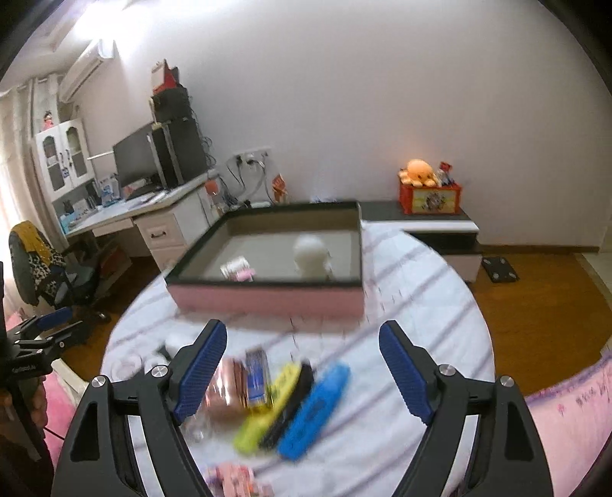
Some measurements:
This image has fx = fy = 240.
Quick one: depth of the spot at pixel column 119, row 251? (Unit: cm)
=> 194.0 cm
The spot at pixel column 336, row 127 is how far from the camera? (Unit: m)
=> 1.140 m
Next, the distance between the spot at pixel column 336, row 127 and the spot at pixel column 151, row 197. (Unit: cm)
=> 110.9 cm
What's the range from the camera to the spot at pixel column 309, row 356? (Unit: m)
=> 0.239 m
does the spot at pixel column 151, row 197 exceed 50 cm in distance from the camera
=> yes
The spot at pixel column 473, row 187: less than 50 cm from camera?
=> no
